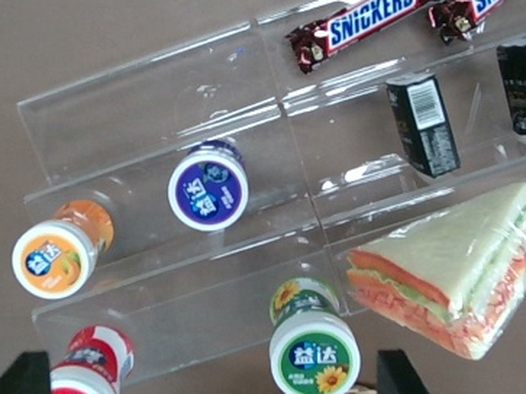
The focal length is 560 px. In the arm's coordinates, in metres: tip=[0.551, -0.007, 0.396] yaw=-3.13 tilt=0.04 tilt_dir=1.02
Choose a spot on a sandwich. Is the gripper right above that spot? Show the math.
Sandwich: at (448, 275)
Going straight down, the gripper lands at: (248, 187)
Offset right in the picture: about 0.117 m
Offset up in the picture: about -0.041 m
Picture right, in the arm's axes = (cos(yaw), sin(yaw)) = (cos(-3.13), sin(-3.13)) = (-1.000, -0.012)
Picture up, in the arm's axes = (-sin(yaw), cos(yaw)) = (0.012, -1.000)
Move = offset right * picture right + offset up * picture up = 0.117 * (-1.000, -0.012) + (-0.041) * (0.012, -1.000) = (-0.117, 0.040) m
Goal = tip + move = (0.551, -0.007) + (-0.117, 0.040) = (0.434, 0.033) m
Distance to move = sqrt((-0.117)^2 + 0.040^2) = 0.124 m
Lined up (within 0.02 m)? 0.124 >= 0.02, so no
